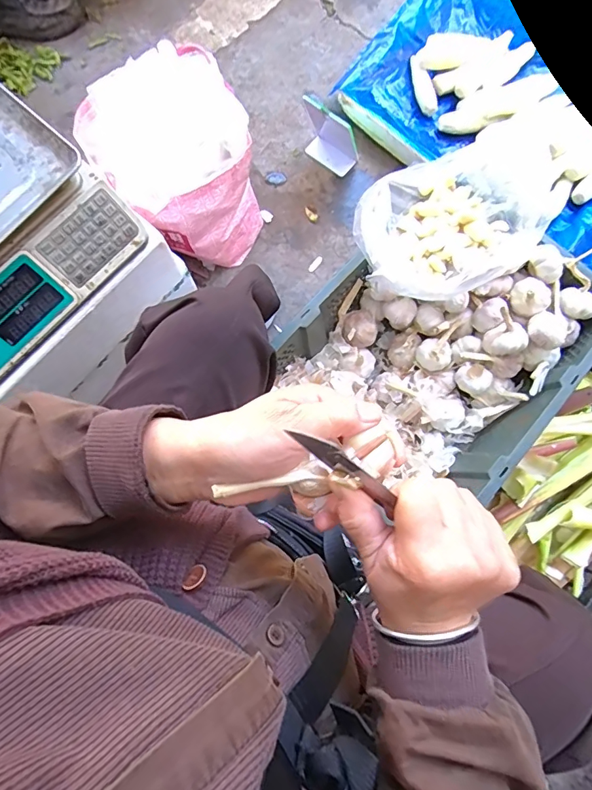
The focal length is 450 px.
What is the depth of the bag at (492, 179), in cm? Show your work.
Edge pixels: (359, 248), (556, 174)
Actual span: about 29.0 cm
Apparent span = sqrt((556 - 359)^2 + (248 - 174)^2) = 210 px
Depth = focal length * actual span / apparent span = 450 * 29.0 / 210 = 62.1 cm
